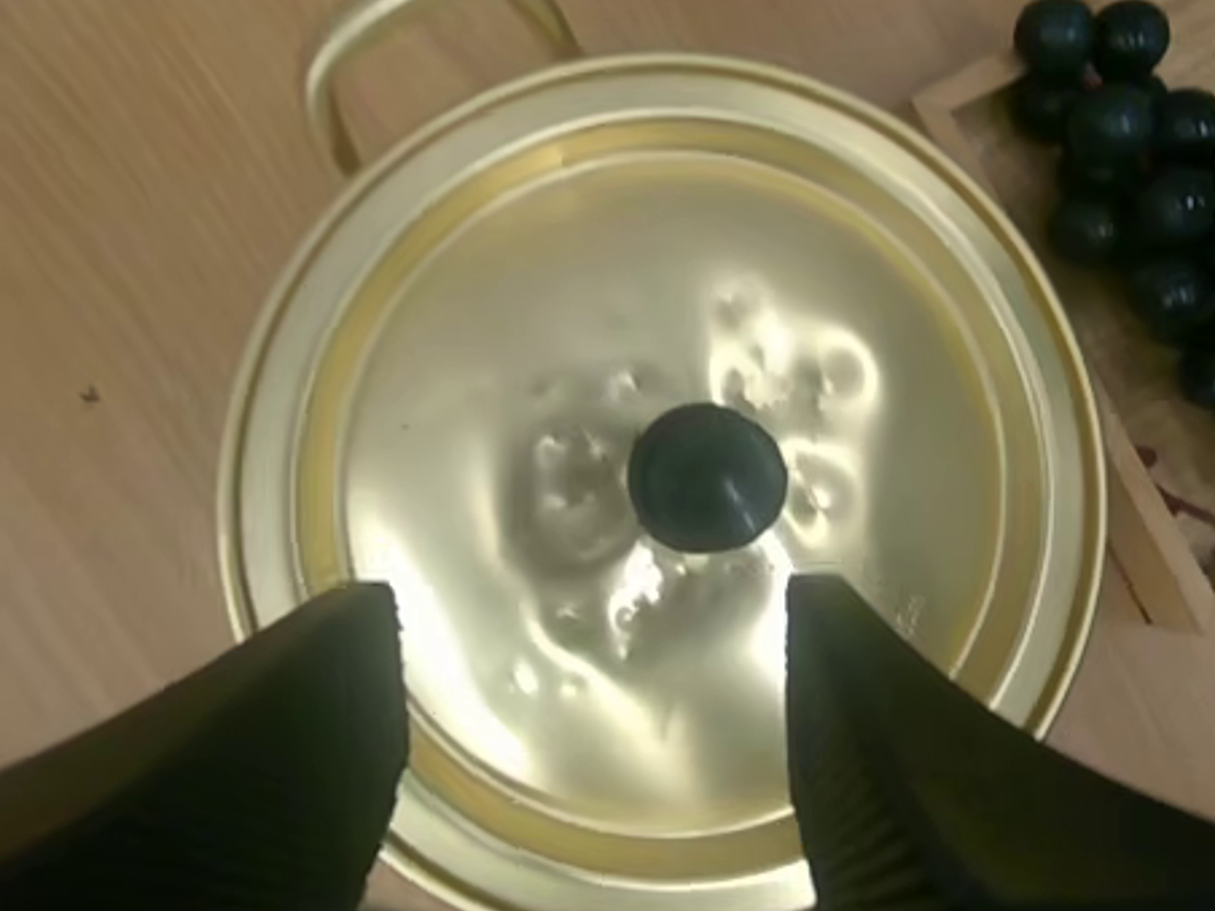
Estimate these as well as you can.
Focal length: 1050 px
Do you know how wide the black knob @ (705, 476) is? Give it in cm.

Looks like 2.7 cm.

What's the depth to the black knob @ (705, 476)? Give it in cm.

Depth: 17.5 cm.

